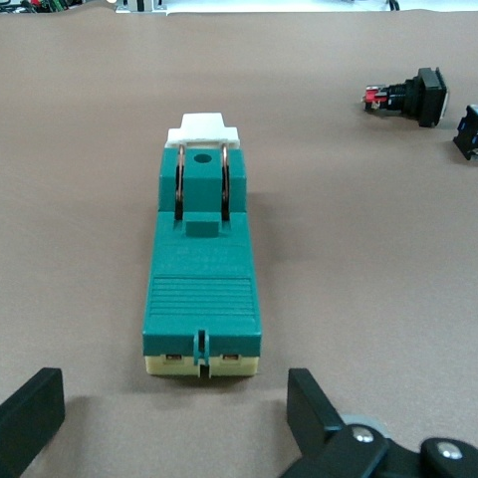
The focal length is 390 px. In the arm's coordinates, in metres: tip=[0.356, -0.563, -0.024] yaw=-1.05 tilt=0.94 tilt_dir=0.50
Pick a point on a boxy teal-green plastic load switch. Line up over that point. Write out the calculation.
Boxy teal-green plastic load switch: at (201, 323)
Going straight down, the gripper lands at: (175, 389)
Error right in the picture ≈ 0.011 m
Error up in the picture ≈ 0.004 m
Picture right, in the arm's axes = (cos(yaw), sin(yaw)) = (cos(-1.05), sin(-1.05)) = (0.498, -0.867)
Picture up, in the arm's axes = (-sin(yaw), cos(yaw)) = (0.867, 0.498)
Move = error right × picture right + error up × picture up = 0.011 × (0.498, -0.867) + 0.004 × (0.867, 0.498) = (0.009, -0.008) m
Goal = tip + move = (0.356, -0.563) + (0.009, -0.008) = (0.365, -0.571) m
Distance to move = √(0.009² + (-0.008)²) = 0.012 m
Already lined up (within 0.02 m)? 0.012 < 0.02, so yes
